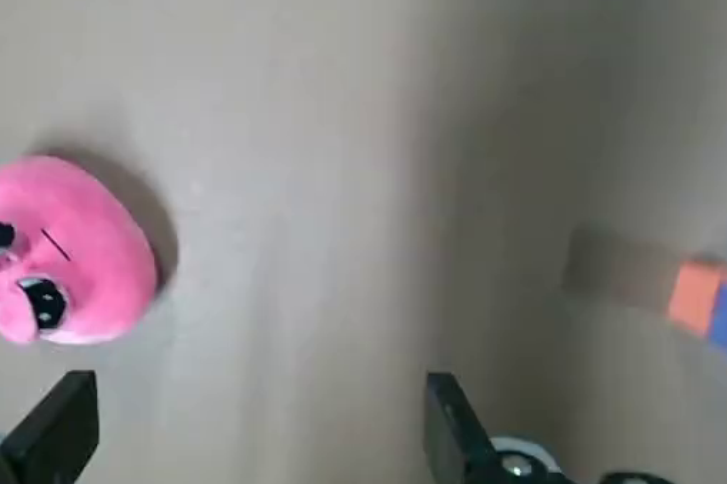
What's the lateral misalignment of the pink plush @ (50, 267) relative to the jaws? A rough figure will do. Answer: Left: 20 cm.
fingertips to the pink plush @ (50, 267), forward component along the approach axis only? A rough figure will do. Answer: 30 cm.
